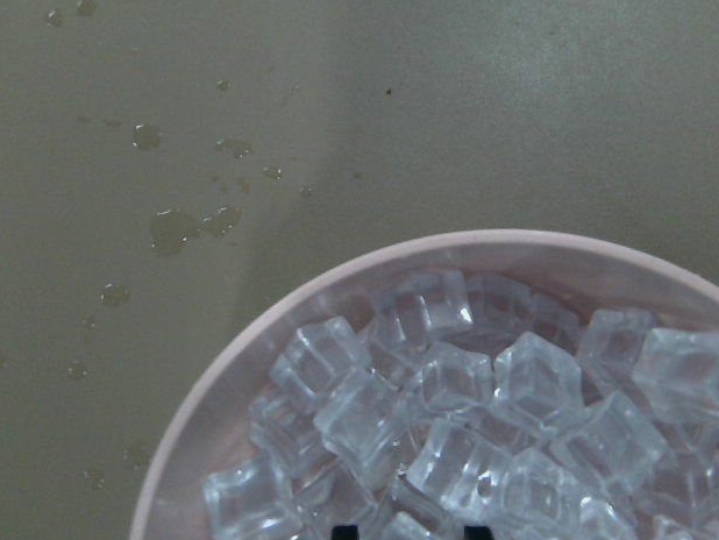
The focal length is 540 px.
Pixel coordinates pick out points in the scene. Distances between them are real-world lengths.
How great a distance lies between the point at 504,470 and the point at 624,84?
0.17m

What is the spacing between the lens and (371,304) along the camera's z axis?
228mm

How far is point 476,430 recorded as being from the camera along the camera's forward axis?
7.72 inches

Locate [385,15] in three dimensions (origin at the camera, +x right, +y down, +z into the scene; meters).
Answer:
(0.012, -0.119, 0.251)

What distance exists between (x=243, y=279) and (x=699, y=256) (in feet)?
0.67

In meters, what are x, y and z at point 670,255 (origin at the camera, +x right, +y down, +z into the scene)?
(0.137, -0.006, 0.235)

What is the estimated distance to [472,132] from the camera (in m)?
0.24

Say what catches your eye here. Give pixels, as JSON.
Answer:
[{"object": "cubes", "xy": [406, 534]}]

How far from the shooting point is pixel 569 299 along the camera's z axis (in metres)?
0.22

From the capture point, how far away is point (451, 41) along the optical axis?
247 mm

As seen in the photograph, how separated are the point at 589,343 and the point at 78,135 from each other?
25.1 centimetres

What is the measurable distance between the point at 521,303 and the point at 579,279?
0.096ft

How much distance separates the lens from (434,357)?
206 mm

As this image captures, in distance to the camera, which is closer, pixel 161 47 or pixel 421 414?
pixel 421 414

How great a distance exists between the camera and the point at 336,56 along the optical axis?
0.830ft

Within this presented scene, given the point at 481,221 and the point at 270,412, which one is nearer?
the point at 270,412

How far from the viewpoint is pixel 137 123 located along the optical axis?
0.26m

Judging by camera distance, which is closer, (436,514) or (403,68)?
(436,514)
